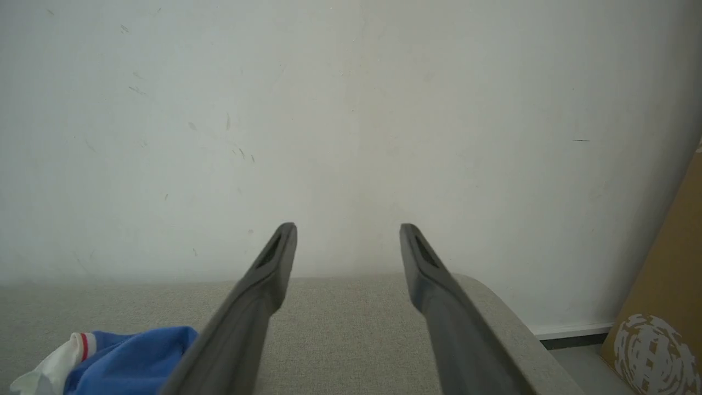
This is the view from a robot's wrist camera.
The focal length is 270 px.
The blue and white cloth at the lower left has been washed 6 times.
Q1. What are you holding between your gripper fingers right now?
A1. I'm not holding anything; there is only empty space between the fingers.

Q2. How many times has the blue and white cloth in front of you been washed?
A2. 6 times

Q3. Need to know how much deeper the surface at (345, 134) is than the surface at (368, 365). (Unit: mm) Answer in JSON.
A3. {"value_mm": 188}

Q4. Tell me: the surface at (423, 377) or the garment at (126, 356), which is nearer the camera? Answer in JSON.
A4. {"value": "garment at (126, 356)"}

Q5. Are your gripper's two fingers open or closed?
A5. Open

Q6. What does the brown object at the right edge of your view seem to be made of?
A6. Cardboard

